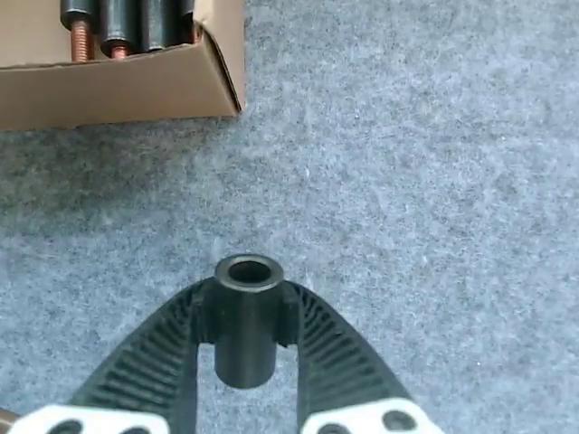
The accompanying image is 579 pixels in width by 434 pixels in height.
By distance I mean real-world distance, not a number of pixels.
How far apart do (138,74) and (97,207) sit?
7.4cm

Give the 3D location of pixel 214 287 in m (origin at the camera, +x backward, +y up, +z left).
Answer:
(-0.112, -0.019, 0.022)

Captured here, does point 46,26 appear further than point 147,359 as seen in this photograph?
Yes

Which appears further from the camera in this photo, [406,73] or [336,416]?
[406,73]

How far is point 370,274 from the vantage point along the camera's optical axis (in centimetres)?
17.5

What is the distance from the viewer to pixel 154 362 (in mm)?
90

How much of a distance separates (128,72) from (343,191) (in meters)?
0.098

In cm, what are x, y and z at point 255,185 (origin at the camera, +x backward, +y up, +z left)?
(-18.8, 1.5, 1.9)

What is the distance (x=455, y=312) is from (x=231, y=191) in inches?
4.35

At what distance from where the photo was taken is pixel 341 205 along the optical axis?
0.182m

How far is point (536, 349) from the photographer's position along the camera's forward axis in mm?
164

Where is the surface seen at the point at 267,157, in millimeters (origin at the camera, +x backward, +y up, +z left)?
(-190, 28, 13)

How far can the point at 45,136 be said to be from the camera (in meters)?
0.202

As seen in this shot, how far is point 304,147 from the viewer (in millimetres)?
189

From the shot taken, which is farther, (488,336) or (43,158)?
(43,158)

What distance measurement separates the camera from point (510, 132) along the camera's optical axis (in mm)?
182

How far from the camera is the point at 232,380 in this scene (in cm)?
12.1

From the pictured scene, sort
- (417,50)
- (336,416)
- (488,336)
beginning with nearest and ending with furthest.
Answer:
(336,416)
(488,336)
(417,50)

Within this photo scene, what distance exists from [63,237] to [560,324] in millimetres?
219

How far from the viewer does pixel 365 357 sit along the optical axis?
0.305 ft

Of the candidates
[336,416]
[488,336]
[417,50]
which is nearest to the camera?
[336,416]

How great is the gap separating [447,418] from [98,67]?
18.3 cm

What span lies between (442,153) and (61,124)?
0.178 meters
